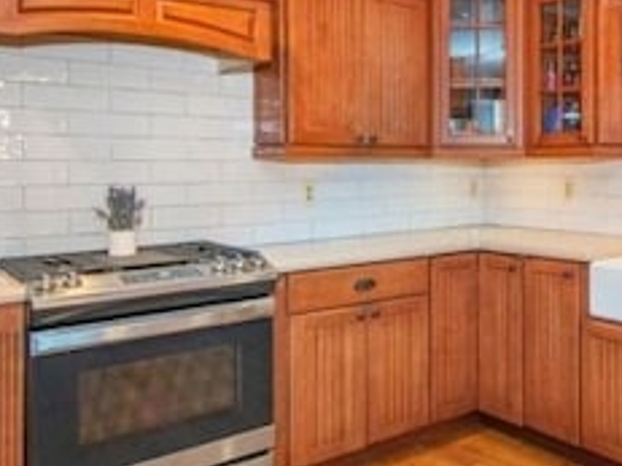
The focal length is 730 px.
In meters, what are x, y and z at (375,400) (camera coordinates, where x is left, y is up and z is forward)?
(-0.31, -0.71, 3.25)

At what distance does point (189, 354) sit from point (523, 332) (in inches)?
58.5

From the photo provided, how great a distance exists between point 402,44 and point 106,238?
1.59 m

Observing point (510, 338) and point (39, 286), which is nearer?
point (39, 286)

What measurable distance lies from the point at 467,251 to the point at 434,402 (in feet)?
2.33

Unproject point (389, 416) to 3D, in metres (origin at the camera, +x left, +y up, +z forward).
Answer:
(-0.38, -0.79, 3.29)

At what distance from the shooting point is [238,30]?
116 inches

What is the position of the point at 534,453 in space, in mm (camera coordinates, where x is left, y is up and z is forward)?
(-1037, -994, 3286)

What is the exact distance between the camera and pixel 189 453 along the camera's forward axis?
280 cm

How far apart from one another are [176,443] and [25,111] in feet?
4.51

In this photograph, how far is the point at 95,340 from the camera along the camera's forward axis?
8.46 feet

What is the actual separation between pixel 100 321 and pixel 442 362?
5.13ft

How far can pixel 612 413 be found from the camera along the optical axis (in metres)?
2.88

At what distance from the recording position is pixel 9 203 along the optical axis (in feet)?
9.98

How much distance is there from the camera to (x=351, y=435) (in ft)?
10.5

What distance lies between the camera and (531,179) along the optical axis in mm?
3985

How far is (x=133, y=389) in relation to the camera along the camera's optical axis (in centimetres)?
269

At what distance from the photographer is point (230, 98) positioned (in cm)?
348

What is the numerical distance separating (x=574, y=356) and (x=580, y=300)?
25cm
